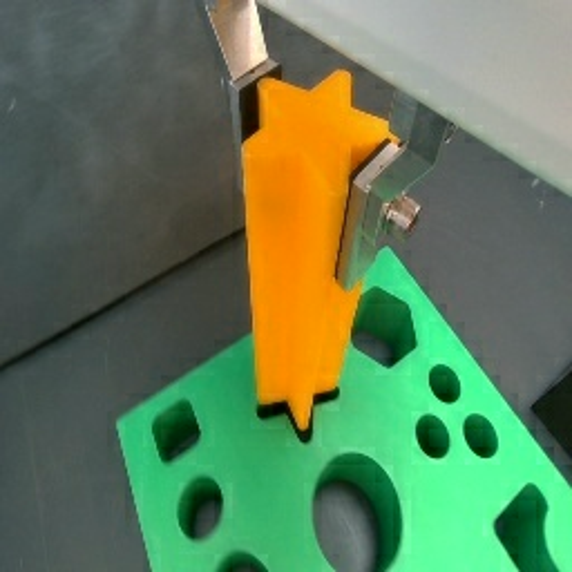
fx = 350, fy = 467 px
For this image, determine the depth of the point at (92, 479).
[1] 73.7 centimeters [2] 43.4 centimeters [3] 25.6 centimeters [4] 15.1 centimeters
3
Quick one: the point at (501, 56) or the point at (18, 141), which is farther out from the camera?
[1] the point at (18, 141) [2] the point at (501, 56)
1
Let me know the depth of the point at (316, 249).
[1] 6.0 centimeters [2] 18.5 centimeters [3] 8.7 centimeters [4] 12.7 centimeters
4
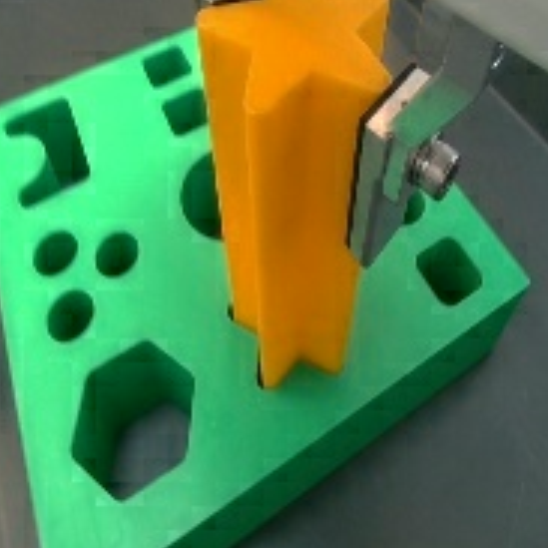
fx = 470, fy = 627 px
For this image, determine the depth of the point at (229, 76).
[1] 3.8 centimeters [2] 23.1 centimeters [3] 12.7 centimeters [4] 6.9 centimeters
3
Quick one: the point at (291, 435) or the point at (37, 223), which is farther out from the camera?
[1] the point at (37, 223) [2] the point at (291, 435)
1
Let me know the depth of the point at (166, 49).
[1] 31.5 centimeters [2] 20.1 centimeters [3] 12.8 centimeters [4] 49.3 centimeters
1
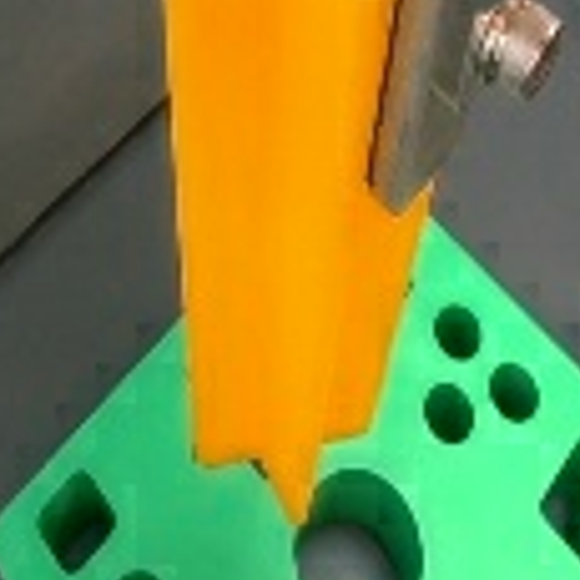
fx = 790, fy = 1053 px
For this image, determine the depth of the point at (310, 305).
[1] 9.3 centimeters [2] 15.8 centimeters
2
Quick one: the point at (118, 325) or the point at (325, 290), which is farther out from the camera?
[1] the point at (325, 290) [2] the point at (118, 325)
2
Let me know the depth of the point at (315, 421).
[1] 18.3 centimeters [2] 71.1 centimeters [3] 9.3 centimeters [4] 36.1 centimeters
1
